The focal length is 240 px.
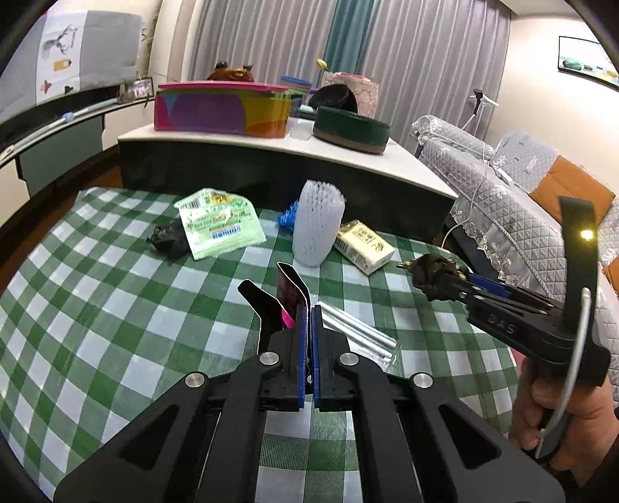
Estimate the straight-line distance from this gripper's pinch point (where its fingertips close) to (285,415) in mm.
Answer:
89

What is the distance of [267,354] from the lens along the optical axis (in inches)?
3.12

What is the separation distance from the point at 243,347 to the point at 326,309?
0.295 feet

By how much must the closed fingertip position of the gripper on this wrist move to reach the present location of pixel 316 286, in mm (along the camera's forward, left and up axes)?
(128, -8, -2)

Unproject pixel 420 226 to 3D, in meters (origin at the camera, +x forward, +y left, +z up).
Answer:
(0.362, -0.183, 0.042)

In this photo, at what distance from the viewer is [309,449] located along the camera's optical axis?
0.127m

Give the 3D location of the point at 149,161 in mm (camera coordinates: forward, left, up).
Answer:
(309, 265, 150)

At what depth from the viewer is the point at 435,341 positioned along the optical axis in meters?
0.223

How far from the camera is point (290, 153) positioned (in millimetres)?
304

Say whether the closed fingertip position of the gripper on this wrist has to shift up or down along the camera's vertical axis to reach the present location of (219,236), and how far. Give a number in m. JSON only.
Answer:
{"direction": "up", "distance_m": 0.053}

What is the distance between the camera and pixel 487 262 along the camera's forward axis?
76.6 centimetres

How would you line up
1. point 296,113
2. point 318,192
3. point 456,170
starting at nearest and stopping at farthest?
point 318,192 < point 296,113 < point 456,170

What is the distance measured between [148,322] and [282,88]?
1.204ft

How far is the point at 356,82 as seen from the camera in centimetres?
67.0

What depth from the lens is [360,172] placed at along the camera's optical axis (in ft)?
1.032

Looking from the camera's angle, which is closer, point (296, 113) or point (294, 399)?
point (294, 399)

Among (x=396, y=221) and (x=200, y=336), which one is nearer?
(x=200, y=336)

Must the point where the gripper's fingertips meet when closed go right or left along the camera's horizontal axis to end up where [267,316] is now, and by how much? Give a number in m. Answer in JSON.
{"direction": "left", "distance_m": 0.026}

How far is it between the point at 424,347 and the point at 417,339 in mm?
12

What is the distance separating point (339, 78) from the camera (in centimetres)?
67.4

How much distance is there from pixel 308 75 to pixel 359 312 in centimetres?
213.0

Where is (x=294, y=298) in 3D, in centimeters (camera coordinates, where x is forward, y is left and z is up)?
(13.3, 0.9, -2.6)

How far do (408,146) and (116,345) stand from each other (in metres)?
2.415

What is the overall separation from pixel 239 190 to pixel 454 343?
1.169ft

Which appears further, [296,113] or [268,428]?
[296,113]

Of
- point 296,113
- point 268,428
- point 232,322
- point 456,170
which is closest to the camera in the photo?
point 268,428

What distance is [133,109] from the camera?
39.31 inches
